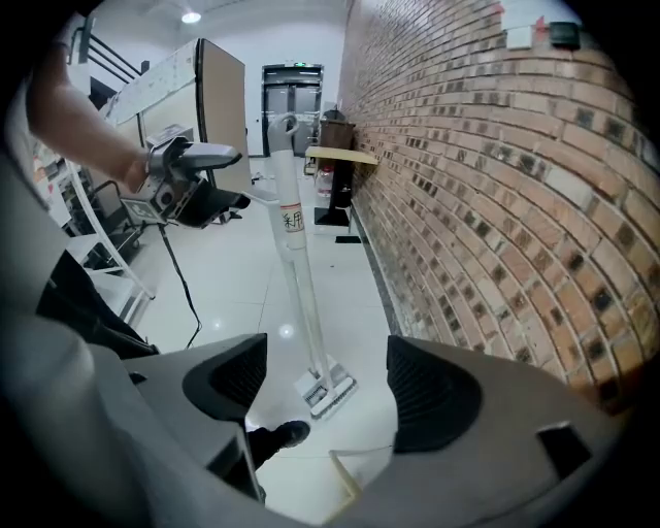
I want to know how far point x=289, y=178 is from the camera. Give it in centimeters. 13.6 cm or so.
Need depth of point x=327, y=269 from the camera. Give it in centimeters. The depth is 120.1 cm.
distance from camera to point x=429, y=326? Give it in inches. Somewhere near 22.7 in.
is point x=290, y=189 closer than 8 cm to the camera No
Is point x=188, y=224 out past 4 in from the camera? Yes
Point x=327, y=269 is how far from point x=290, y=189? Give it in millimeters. About 1070 mm apart.
